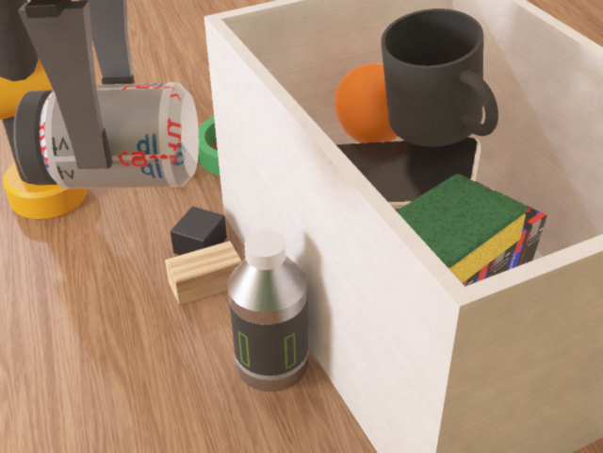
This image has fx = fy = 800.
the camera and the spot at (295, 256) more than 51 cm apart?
Yes
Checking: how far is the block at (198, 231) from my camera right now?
76.1 cm
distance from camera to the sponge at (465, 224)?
57.4 cm
